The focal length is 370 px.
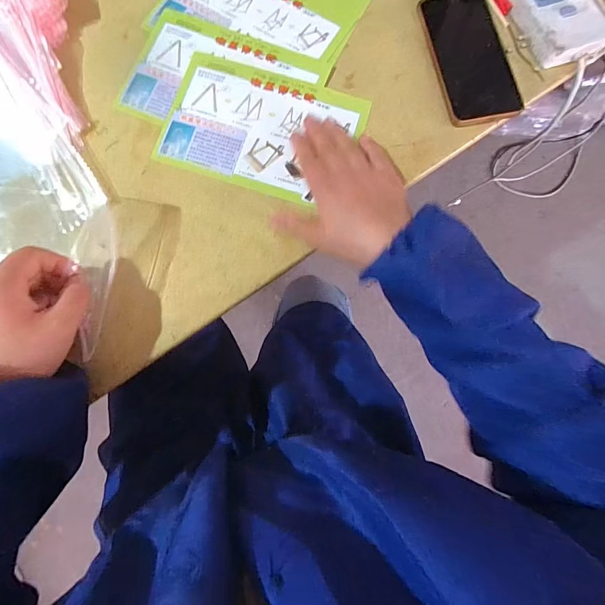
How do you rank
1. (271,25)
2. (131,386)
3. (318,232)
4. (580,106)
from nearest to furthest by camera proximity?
(318,232) < (271,25) < (131,386) < (580,106)

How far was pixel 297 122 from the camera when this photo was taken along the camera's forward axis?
15.07 inches

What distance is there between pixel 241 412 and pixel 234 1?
49.2 cm

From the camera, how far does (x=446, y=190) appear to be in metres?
1.143

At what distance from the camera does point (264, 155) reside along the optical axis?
37.8cm

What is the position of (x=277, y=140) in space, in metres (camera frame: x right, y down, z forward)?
(-0.029, -0.175, 0.380)

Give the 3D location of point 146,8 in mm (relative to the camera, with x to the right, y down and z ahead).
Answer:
(-183, -343, 381)

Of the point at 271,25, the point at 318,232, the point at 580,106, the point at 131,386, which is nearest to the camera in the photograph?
the point at 318,232

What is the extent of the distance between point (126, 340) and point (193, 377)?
0.630 feet

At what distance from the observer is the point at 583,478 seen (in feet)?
0.895

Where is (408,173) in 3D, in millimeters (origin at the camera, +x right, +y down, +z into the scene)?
(110, -137, 388)

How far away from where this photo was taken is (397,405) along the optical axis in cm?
53.7

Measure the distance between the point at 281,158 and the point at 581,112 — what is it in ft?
3.684

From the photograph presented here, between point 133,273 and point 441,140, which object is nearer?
point 133,273

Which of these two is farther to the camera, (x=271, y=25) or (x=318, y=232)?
(x=271, y=25)

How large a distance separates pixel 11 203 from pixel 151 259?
156mm

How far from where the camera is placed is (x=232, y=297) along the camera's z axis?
14.13 inches

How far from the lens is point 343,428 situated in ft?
1.587

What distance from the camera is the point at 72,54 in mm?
366

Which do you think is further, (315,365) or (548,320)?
(548,320)

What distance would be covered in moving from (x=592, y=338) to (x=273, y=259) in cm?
115.3

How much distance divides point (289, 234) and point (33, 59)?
329 mm

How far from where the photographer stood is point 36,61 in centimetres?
33.8
